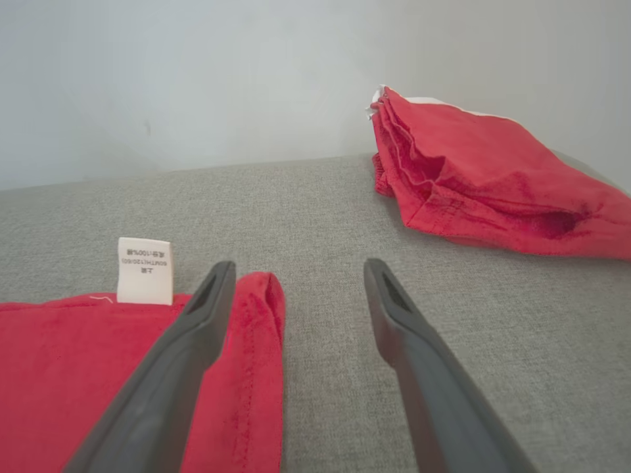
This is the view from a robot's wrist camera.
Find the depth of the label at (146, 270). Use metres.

Looks like 0.155m.

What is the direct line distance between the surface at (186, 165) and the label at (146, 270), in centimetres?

They're about 35.4cm apart.

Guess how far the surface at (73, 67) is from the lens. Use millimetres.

390mm from the camera.

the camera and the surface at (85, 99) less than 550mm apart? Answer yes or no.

Yes.

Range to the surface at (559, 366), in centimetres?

About 13.7cm from the camera.

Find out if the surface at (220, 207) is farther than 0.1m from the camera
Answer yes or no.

Yes.

